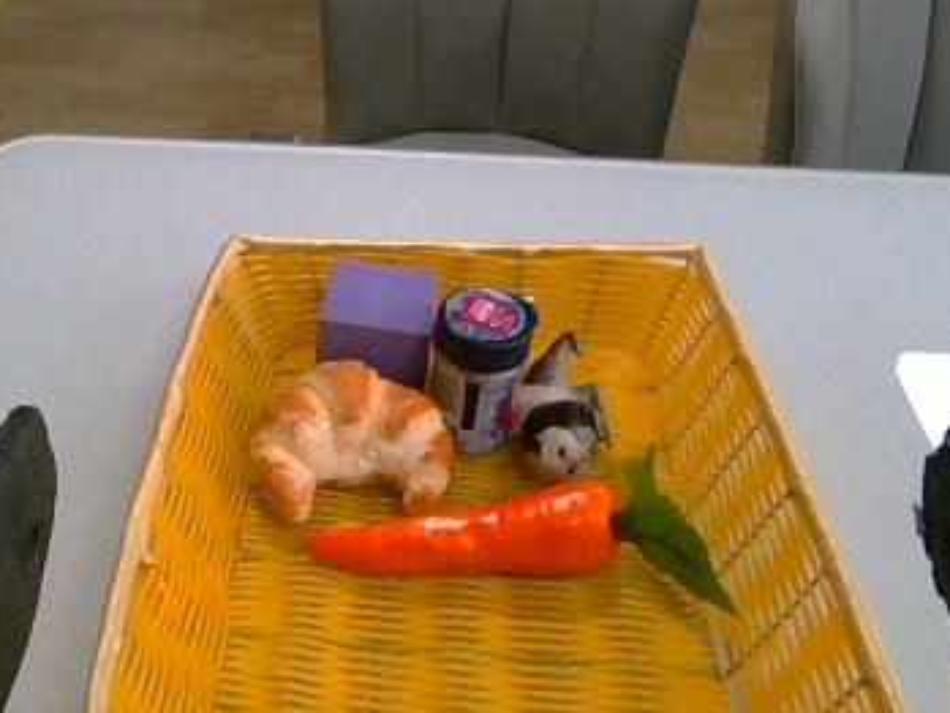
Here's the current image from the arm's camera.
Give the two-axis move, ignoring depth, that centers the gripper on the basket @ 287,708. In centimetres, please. Go 4.6 centimeters left and 32.2 centimeters down.
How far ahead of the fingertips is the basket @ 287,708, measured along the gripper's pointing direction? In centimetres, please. Roughly 20.6 centimeters ahead of the tips.
